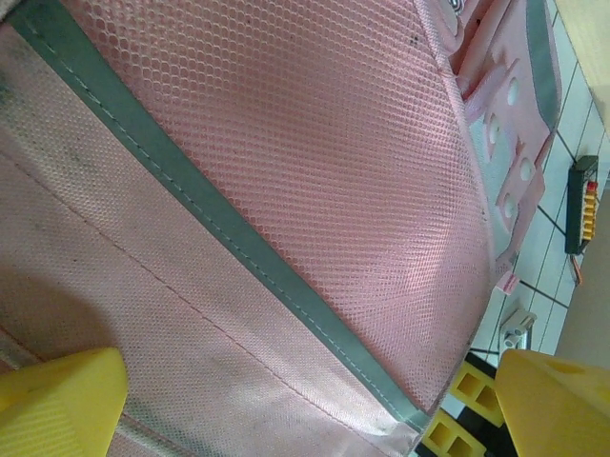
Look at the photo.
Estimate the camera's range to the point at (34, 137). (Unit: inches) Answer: ~3.0 inches.
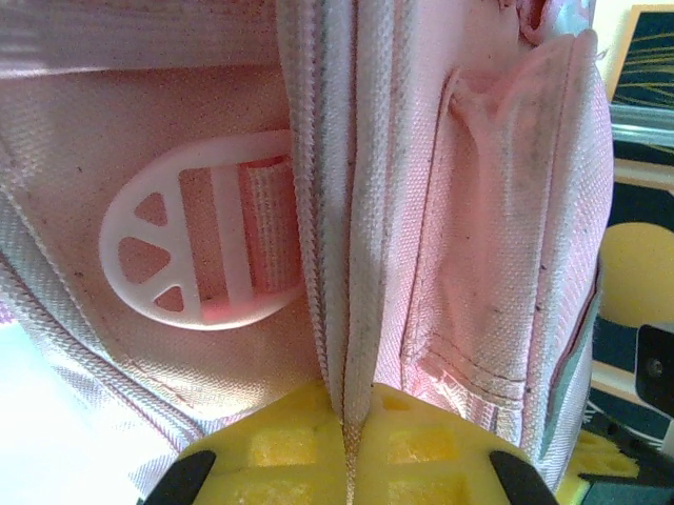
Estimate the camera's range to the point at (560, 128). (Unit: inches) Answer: ~3.4 inches.
